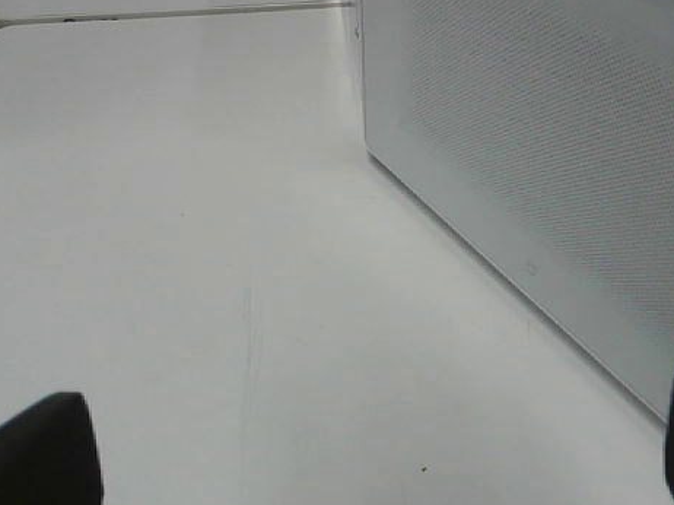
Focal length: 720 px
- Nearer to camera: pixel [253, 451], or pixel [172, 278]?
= pixel [253, 451]
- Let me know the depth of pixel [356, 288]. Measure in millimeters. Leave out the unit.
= 469
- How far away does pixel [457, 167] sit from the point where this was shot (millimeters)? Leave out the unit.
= 445
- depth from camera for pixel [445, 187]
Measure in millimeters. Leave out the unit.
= 470
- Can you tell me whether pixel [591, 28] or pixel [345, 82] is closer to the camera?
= pixel [591, 28]
